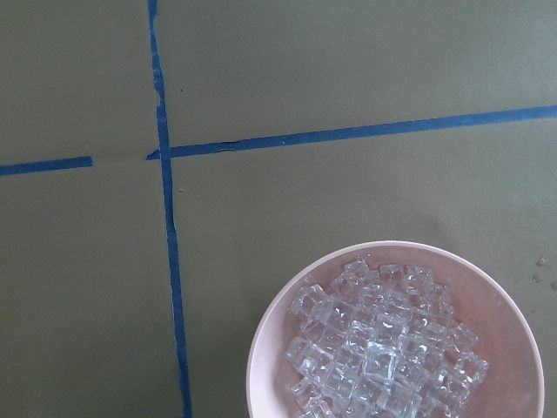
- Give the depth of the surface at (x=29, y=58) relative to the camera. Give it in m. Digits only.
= 0.398
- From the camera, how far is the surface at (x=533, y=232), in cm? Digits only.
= 36.6
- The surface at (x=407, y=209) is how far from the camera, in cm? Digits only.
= 37.4
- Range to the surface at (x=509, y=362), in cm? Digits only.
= 29.6
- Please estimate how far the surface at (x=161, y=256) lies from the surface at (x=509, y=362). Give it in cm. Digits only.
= 30.6
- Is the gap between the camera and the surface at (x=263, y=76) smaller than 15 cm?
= No
